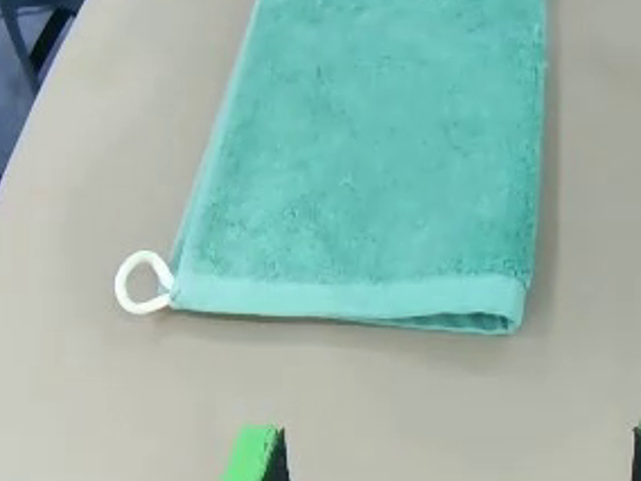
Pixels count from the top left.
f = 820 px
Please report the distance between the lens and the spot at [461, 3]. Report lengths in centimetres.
About 46.0cm.
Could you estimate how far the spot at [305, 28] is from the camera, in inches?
Somewhere near 18.5in.
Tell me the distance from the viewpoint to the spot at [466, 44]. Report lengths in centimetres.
Looks like 44.4cm.
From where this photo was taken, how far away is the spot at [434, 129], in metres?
Approximately 0.416m.
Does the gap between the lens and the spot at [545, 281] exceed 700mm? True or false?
False.
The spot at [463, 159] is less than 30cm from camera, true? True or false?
False.
